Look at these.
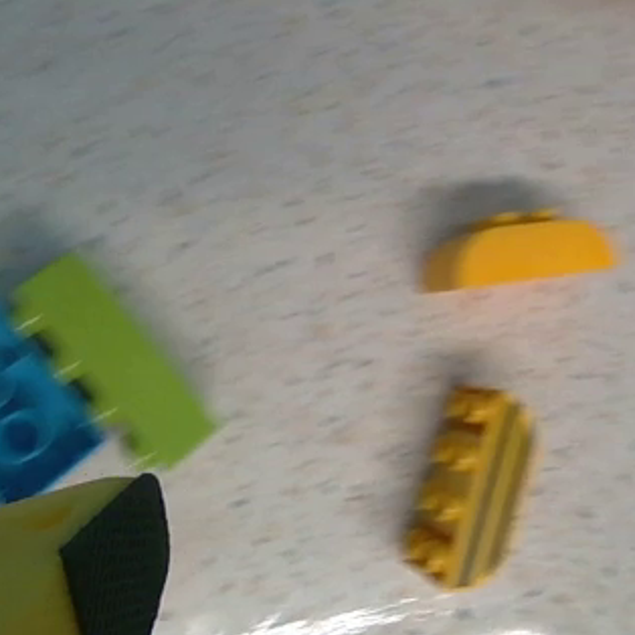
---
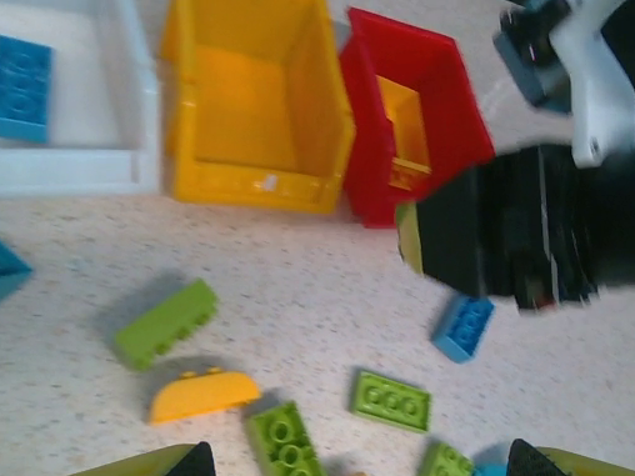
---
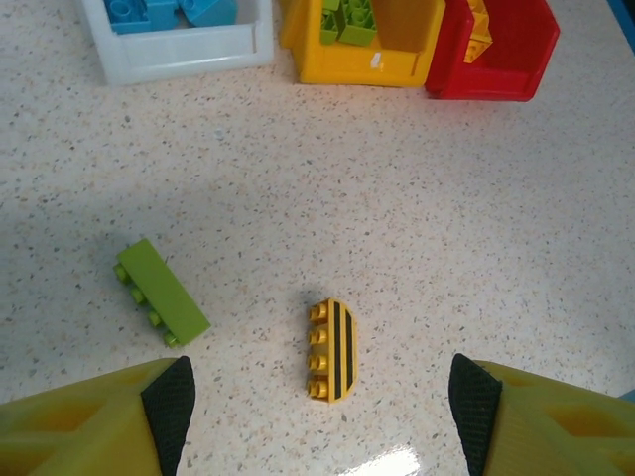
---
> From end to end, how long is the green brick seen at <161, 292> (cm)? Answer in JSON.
{"result_cm": 6.3}
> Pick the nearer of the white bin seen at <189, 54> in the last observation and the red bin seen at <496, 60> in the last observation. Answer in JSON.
{"result": "white bin"}
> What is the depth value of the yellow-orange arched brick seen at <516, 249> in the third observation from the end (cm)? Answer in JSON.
{"result_cm": 26.0}
